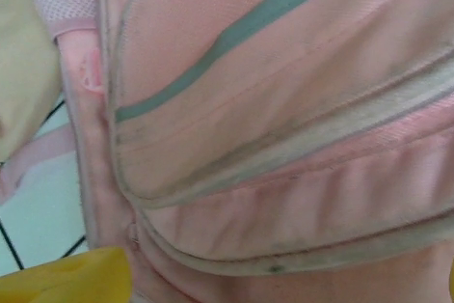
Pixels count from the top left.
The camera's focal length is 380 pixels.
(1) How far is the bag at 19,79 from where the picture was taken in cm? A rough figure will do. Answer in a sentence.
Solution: That's 25 cm.
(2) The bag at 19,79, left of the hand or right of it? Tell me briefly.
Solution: The bag at 19,79? left.
